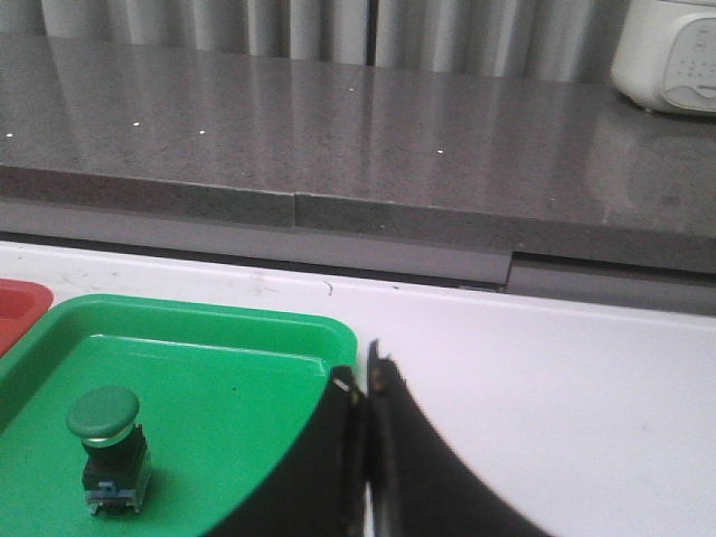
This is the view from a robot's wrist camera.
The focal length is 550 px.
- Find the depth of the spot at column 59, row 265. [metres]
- 0.581 metres from the camera.
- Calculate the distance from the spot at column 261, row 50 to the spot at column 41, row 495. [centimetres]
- Somewhere around 90.2 centimetres.
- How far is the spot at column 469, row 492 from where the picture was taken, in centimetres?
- Around 6.9 centimetres.
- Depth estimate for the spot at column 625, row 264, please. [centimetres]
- 55.0 centimetres, roughly.
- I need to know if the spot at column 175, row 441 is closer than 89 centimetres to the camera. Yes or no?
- yes
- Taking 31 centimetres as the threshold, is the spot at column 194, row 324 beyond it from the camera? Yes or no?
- yes
